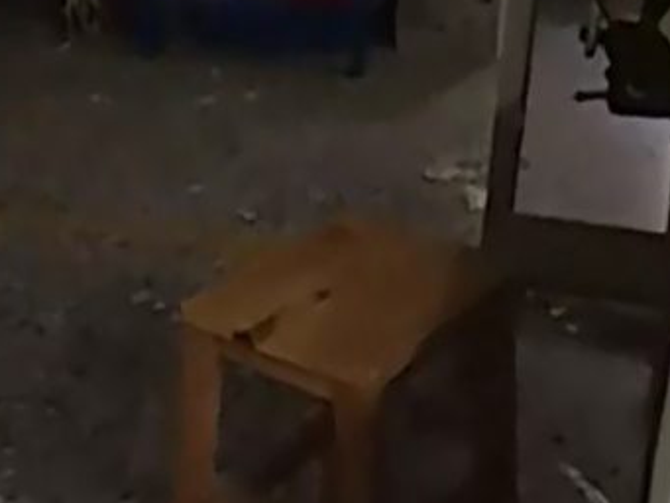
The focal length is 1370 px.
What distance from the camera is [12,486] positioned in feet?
6.33

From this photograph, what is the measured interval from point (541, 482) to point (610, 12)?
0.69 m

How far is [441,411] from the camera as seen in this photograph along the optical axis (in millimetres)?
1566

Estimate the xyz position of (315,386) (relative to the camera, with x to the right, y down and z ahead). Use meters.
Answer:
(-0.021, 0.139, 1.439)

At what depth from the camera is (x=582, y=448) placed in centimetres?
210.4

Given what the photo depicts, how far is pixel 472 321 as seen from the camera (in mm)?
1507

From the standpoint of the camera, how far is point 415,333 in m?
1.48

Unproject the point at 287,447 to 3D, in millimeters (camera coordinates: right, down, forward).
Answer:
(-56, 228, 1624)

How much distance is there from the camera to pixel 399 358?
1477 mm

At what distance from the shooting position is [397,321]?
4.852 feet

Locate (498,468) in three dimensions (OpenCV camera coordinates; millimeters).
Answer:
(189, 252, 1638)

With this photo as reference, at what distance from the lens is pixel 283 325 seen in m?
1.45

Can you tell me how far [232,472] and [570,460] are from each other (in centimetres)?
67.2

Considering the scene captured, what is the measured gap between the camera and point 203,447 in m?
1.60
